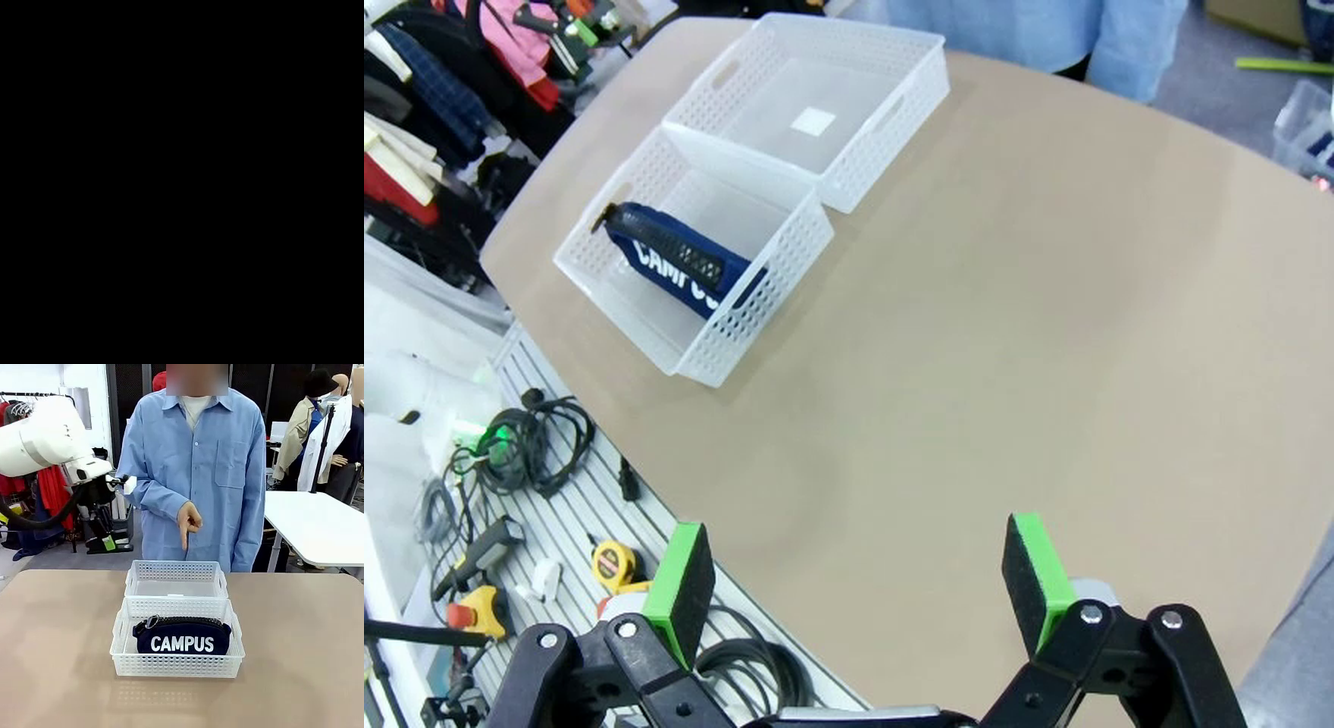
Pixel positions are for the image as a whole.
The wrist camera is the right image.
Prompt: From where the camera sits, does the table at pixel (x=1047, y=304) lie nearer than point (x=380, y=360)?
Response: yes

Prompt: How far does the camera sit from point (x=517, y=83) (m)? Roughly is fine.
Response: It's about 1.45 metres away.

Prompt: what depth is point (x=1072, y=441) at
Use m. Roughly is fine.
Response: Estimated at 0.39 metres.

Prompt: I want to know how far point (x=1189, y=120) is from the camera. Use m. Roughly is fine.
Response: I'd say 1.41 metres.

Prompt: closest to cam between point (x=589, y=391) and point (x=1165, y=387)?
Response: Point (x=1165, y=387) is in front.

